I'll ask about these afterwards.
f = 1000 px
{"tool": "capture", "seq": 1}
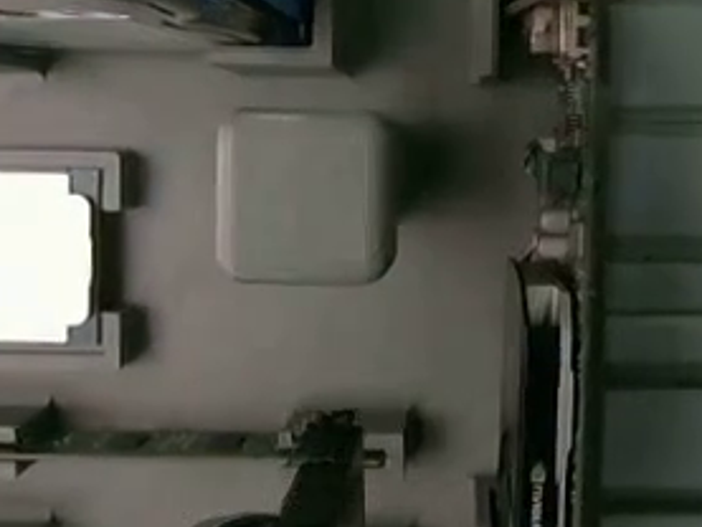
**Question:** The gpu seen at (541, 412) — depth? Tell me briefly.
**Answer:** Approximately 9.1 in.

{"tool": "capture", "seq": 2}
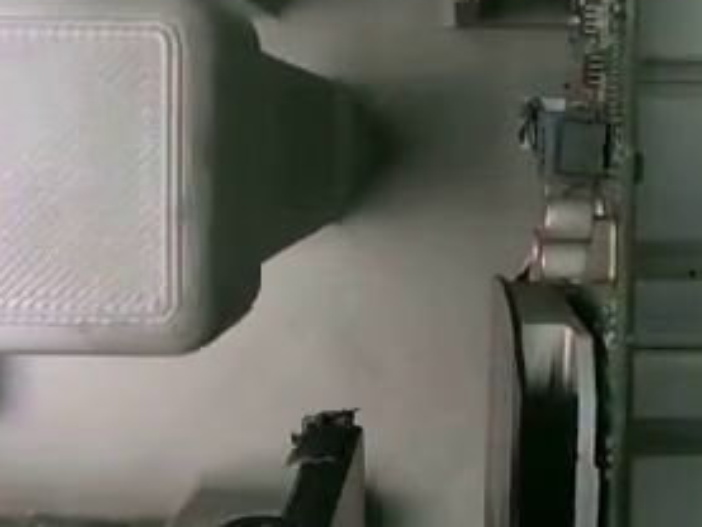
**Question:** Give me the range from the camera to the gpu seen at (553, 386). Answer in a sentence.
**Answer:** Its depth is about 5.5 in.

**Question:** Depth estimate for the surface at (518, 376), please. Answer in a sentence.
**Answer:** It's 5.6 in away.

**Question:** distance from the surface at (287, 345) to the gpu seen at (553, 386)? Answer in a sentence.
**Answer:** I'd say 3.6 in.

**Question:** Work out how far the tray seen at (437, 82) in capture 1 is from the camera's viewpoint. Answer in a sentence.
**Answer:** That's 11.7 in.

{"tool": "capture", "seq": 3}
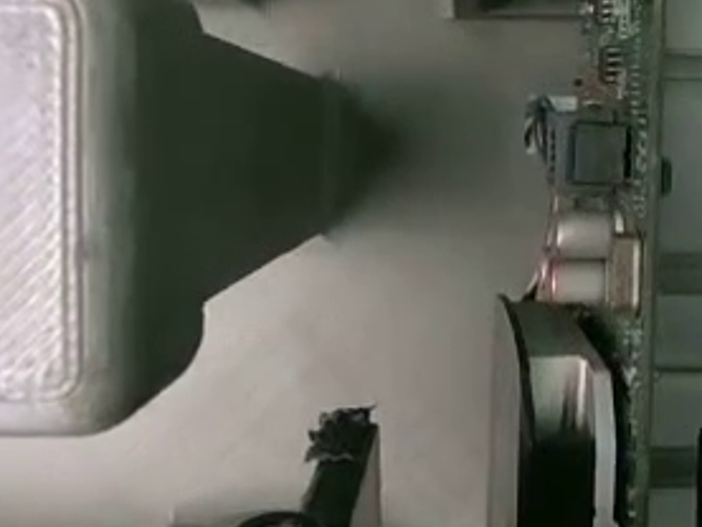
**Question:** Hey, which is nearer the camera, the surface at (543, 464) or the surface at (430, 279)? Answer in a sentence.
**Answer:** It looks like the surface at (543, 464) is nearer.

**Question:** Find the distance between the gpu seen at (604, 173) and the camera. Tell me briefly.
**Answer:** Around 4.7 in.

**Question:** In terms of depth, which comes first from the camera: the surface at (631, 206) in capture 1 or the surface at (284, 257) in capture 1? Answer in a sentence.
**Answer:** That would be the surface at (284, 257) in capture 1.

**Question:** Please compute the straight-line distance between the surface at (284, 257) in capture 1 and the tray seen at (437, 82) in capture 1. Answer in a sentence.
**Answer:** That's roughly 5.8 in.

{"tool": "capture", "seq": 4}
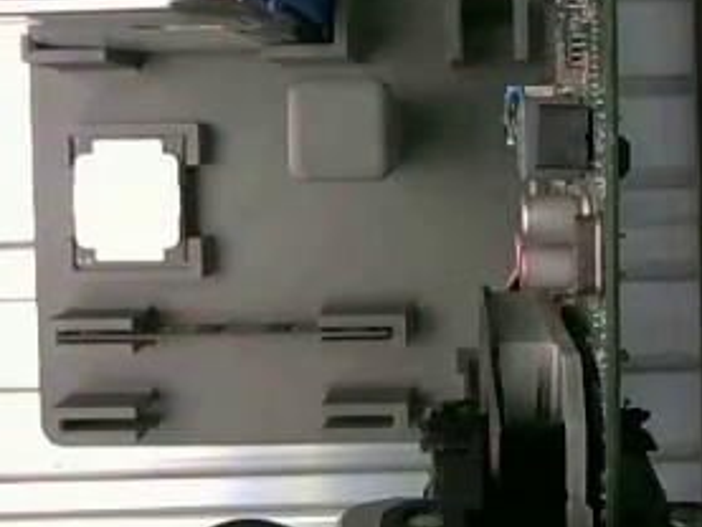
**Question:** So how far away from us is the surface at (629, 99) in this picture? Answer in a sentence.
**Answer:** The surface at (629, 99) sits about 16.1 in away.

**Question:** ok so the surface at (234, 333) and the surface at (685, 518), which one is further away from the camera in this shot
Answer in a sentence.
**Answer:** The surface at (234, 333), it's more distant.

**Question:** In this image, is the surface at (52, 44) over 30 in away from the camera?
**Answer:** no

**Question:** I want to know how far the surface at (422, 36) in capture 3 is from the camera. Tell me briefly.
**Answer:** Approximately 7.5 in.

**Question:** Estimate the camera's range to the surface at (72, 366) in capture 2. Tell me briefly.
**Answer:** 9.0 in from the camera.

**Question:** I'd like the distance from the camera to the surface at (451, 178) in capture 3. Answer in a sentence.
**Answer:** It's 7.6 in away.

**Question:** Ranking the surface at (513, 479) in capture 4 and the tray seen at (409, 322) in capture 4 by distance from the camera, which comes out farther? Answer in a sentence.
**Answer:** The more distant is the tray seen at (409, 322) in capture 4.

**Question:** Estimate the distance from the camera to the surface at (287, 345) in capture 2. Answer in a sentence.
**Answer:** I'd estimate 8.8 in.

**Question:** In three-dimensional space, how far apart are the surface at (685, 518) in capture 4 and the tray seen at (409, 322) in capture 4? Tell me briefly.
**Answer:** Close to 12.0 in.

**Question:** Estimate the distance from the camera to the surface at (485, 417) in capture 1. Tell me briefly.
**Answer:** Around 12.2 in.

